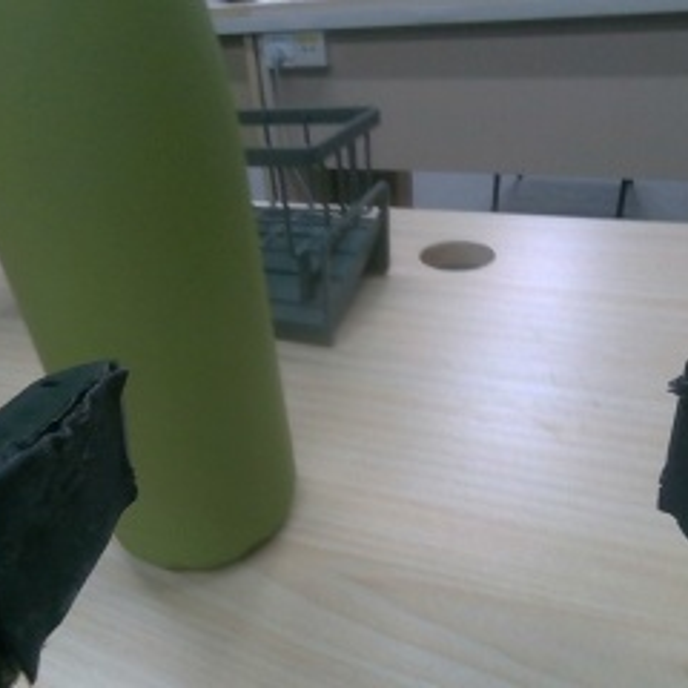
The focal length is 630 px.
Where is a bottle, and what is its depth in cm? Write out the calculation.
Location: (130, 259)
Edges: (16, 298), (257, 234)
Apparent size = sqrt((257 - 16)^2 + (298 - 234)^2) = 249 px
Real size ≈ 6.6 cm
Depth = focal length * real size / apparent size = 630 * 6.6 / 249 = 16.7 cm
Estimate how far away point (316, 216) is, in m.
0.385
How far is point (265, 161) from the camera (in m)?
0.293
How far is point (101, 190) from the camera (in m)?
0.143
